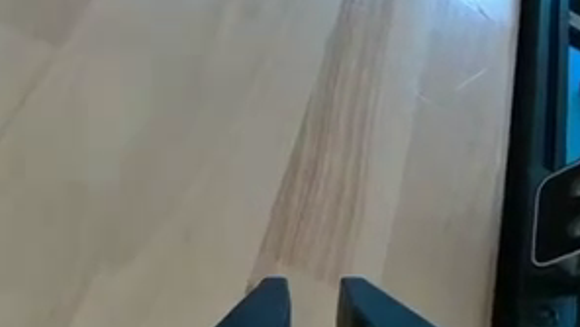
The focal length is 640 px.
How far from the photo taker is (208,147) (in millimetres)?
233

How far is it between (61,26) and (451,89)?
0.175 metres

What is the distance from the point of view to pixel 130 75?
0.236m

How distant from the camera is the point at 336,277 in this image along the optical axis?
0.228 m

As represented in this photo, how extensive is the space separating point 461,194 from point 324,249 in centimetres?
7.4

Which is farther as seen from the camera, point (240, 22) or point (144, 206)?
point (240, 22)

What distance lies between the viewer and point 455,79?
0.308m

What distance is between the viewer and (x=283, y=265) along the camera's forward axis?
8.73 inches

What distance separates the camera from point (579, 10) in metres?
0.644

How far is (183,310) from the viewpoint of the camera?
0.655 feet

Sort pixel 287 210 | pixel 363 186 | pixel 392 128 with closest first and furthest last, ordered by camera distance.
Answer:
pixel 287 210
pixel 363 186
pixel 392 128

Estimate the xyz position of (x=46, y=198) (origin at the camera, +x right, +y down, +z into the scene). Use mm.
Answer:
(-79, 11, 199)

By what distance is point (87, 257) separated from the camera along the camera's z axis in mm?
195

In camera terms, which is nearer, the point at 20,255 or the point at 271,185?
the point at 20,255

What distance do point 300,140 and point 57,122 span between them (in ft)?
0.302

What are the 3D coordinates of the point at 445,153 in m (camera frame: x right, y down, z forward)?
(0.067, -0.004, 0.280)

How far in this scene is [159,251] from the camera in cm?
20.6

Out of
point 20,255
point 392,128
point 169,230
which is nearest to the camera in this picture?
point 20,255

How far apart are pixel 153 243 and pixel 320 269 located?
0.060 meters

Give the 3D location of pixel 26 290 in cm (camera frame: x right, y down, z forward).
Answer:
(-7.9, 3.8, 18.3)

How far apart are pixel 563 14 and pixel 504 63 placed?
6.4cm

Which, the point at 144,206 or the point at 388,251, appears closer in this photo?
the point at 144,206

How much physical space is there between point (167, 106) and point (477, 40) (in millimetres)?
172
